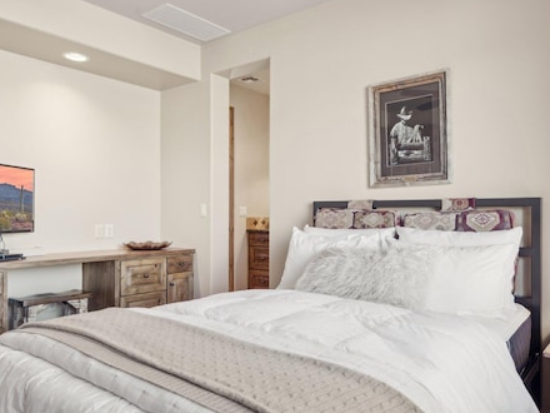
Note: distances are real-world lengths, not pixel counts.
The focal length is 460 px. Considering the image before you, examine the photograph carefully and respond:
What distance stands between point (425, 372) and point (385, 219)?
64.8 inches

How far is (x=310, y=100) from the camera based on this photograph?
3564mm

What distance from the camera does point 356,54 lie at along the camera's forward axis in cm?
329

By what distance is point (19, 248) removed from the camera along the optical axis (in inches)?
152

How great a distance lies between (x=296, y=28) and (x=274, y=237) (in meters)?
1.70

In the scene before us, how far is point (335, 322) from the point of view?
1827 millimetres

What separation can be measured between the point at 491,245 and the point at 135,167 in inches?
136

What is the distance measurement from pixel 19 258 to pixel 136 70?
182cm

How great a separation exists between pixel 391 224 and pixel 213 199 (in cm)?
192

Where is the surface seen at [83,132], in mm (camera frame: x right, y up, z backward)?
(-1675, 657, -4267)

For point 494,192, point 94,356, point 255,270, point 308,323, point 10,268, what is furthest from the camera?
point 255,270

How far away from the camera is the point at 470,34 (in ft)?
8.92

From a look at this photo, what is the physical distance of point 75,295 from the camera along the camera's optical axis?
12.5 feet

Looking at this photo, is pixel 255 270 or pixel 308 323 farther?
pixel 255 270

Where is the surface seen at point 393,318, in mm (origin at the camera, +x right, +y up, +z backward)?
(508, -479, -1915)

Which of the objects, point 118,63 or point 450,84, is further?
point 118,63

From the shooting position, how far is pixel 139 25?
4.00 metres

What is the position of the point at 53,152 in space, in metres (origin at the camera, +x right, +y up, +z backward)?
(-1.84, 0.46, -4.08)

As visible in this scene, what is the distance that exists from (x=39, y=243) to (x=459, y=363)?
3.55m

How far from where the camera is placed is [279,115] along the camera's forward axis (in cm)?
379

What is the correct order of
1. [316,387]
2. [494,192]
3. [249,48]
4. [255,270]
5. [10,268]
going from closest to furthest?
1. [316,387]
2. [494,192]
3. [10,268]
4. [249,48]
5. [255,270]

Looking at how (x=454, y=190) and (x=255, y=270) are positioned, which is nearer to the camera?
(x=454, y=190)

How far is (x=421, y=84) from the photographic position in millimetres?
2922
